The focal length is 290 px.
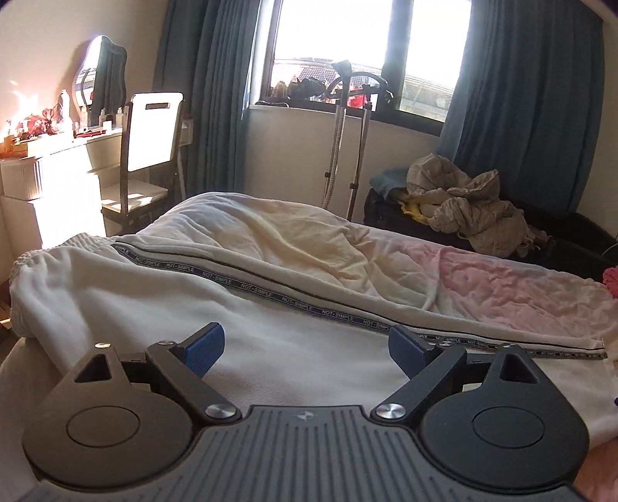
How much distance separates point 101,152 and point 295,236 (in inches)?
37.95

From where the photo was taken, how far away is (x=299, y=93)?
169.0 centimetres

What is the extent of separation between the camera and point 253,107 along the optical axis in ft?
5.154

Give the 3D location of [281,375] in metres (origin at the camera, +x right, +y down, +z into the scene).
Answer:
(-0.022, 0.103, 0.241)

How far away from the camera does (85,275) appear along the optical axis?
9.41 inches

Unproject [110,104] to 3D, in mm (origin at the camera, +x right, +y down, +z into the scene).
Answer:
(-1062, -838, 1143)

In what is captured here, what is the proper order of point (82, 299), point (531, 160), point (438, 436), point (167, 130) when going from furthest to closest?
point (531, 160), point (167, 130), point (82, 299), point (438, 436)

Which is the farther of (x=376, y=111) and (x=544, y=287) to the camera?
(x=376, y=111)

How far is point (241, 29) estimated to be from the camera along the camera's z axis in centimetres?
125.9

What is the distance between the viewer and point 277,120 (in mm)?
1588

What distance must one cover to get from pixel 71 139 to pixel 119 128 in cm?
30.9

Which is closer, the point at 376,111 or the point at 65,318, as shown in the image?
the point at 65,318

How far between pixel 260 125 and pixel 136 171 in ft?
2.771

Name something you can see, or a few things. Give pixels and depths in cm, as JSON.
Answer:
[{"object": "bed", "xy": [502, 286], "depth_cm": 51.6}]

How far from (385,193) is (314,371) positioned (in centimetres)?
125.4

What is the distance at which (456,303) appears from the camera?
1.483ft

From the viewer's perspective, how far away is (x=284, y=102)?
1.624m

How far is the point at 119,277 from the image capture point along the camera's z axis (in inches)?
9.95
